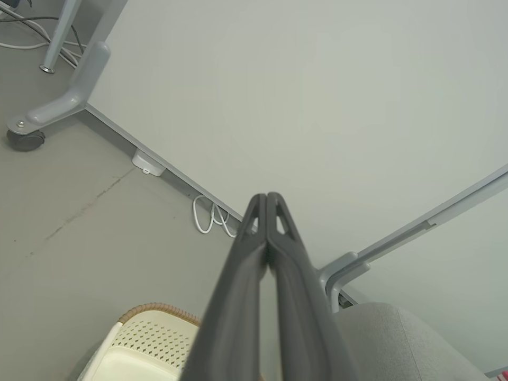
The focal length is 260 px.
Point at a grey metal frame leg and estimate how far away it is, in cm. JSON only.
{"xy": [68, 105], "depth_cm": 62.8}
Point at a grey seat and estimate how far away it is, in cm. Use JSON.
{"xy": [402, 352], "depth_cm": 53.4}
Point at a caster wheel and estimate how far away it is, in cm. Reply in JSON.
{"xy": [26, 143], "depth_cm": 54.7}
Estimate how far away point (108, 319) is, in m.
0.481
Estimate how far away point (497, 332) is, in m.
1.137
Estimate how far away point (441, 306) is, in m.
1.052
